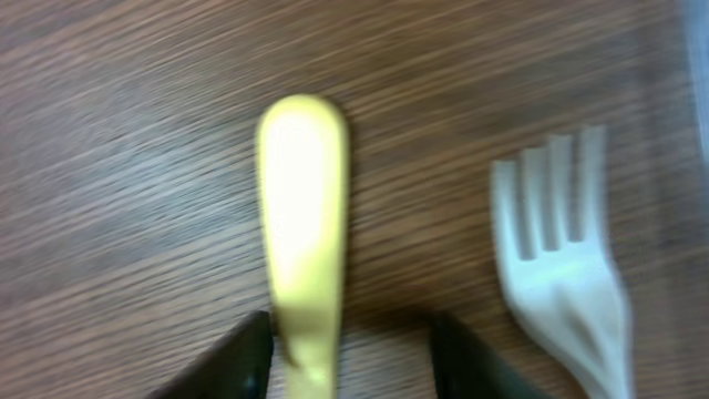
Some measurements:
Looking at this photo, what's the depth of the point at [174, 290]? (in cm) roughly 10.4 cm
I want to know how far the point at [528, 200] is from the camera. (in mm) roughly 94 mm
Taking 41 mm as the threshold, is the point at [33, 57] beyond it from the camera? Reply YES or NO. YES
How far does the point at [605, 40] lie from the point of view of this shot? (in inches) roughly 3.5 in
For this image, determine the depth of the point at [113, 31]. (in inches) roughly 3.9 in
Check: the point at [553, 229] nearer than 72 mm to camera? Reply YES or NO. NO
